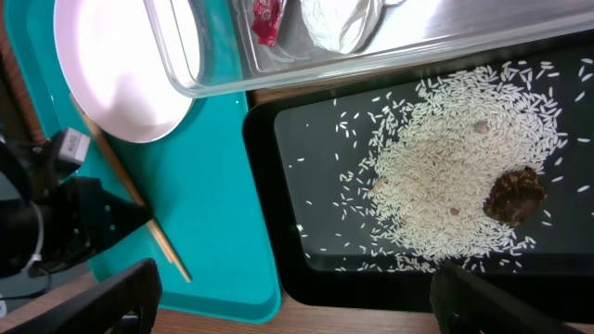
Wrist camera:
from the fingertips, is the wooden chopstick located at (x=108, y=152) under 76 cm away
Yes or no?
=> yes
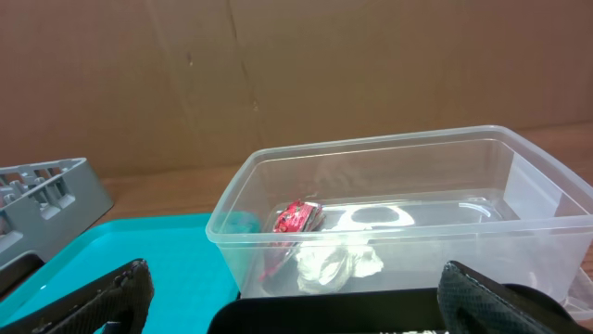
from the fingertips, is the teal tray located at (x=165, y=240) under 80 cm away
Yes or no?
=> yes
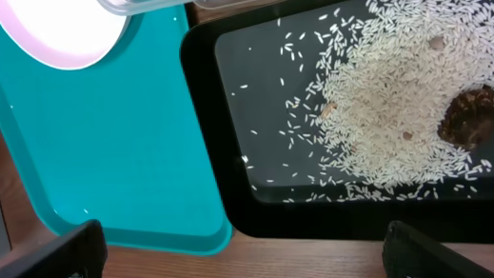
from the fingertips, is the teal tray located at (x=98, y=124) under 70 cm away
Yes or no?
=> yes
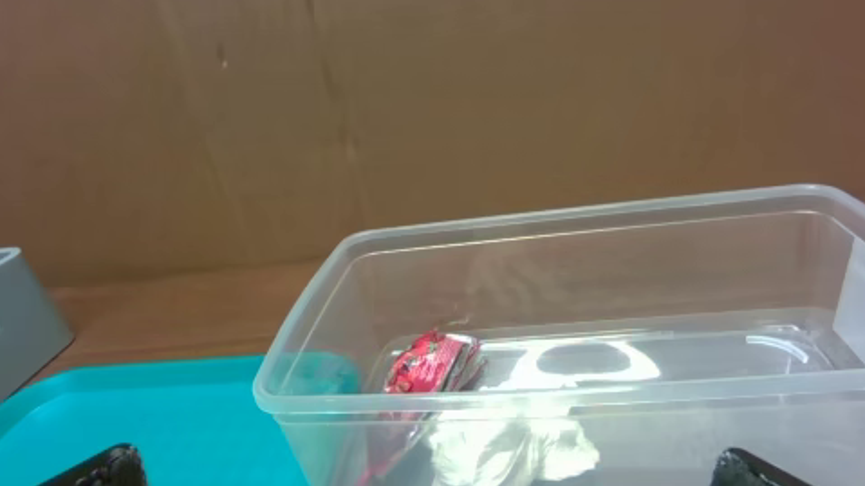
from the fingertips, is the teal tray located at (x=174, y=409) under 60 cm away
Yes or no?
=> yes
